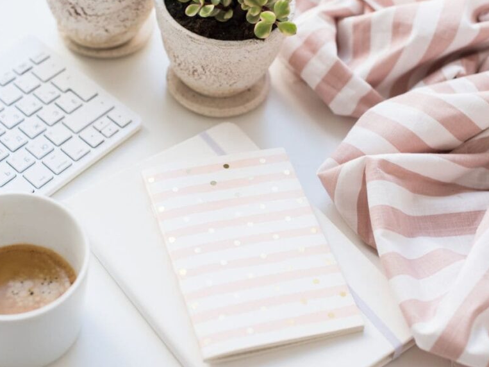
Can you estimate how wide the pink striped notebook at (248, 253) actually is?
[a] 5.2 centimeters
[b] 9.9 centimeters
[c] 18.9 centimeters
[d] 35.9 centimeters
[b] 9.9 centimeters
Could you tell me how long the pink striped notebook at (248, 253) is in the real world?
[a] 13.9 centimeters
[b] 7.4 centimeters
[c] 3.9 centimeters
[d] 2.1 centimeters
[a] 13.9 centimeters
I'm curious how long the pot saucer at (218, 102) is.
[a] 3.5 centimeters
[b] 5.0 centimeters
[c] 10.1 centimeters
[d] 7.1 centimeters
[d] 7.1 centimeters
